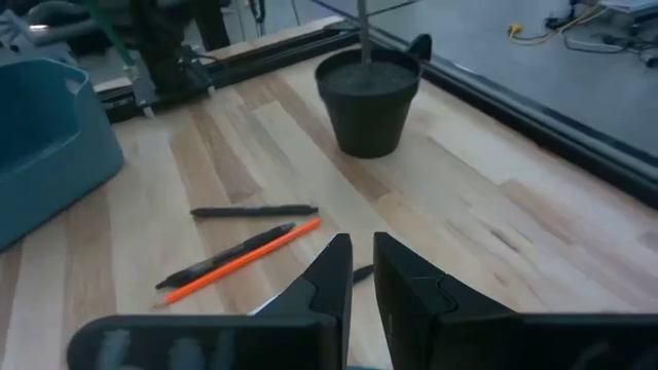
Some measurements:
Where along the depth axis is pixel (353, 218), counting from the camera? Report lengths in metres. Format: JSON
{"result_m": 0.355}
If I'm looking through this camera, how far away is pixel (144, 248)? Report lengths in metres. Format: JSON
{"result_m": 0.351}
which one is more distant pixel (200, 308) or pixel (561, 61)
Format: JSON
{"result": "pixel (561, 61)"}
From where this photo was taken, how far away is pixel (93, 268)? Report lengths in metres. Format: JSON
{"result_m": 0.338}
distance from camera to pixel (178, 76)? Report lengths in metres. Format: JSON
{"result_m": 0.554}
Can you estimate how far pixel (561, 61) is from pixel (353, 218)? Report lengths in metres. Format: JSON
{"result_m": 2.766}
